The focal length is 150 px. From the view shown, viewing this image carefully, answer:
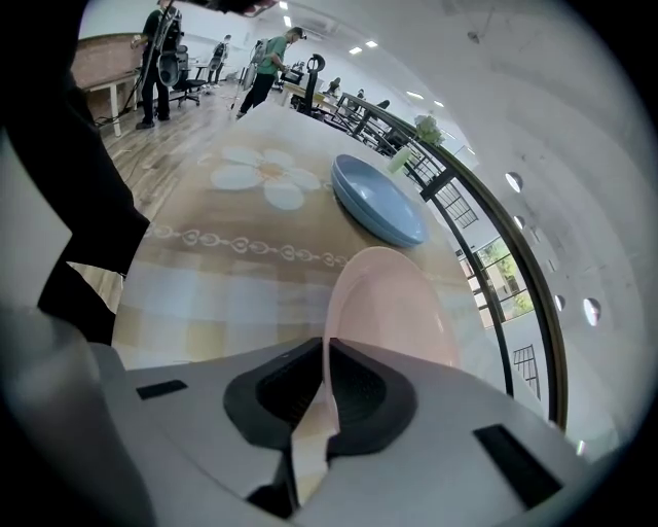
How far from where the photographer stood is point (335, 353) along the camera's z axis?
9.4 centimetres

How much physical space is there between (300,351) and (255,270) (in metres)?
0.092

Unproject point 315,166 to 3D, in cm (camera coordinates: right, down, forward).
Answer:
(-2.5, -20.6, 29.7)

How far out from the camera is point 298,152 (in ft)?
0.974

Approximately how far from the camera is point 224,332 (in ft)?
0.350

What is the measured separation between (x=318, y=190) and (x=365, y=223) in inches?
3.94

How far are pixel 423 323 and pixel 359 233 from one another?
0.166m

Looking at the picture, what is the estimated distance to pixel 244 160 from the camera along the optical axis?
20.8cm

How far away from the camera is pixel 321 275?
17.8 centimetres

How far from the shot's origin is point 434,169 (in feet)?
12.352

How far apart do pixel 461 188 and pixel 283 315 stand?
20.030 feet

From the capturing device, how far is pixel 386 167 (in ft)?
2.033

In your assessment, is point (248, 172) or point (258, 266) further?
point (248, 172)

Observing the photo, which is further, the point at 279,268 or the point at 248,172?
the point at 248,172

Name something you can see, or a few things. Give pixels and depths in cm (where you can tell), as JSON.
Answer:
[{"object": "pink plate", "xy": [388, 308]}, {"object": "blue plate", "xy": [376, 200], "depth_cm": 34.3}]

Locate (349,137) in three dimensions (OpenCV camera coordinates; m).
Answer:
(0.105, -0.598, 0.615)

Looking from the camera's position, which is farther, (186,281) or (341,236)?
(341,236)

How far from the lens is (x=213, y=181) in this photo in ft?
0.537
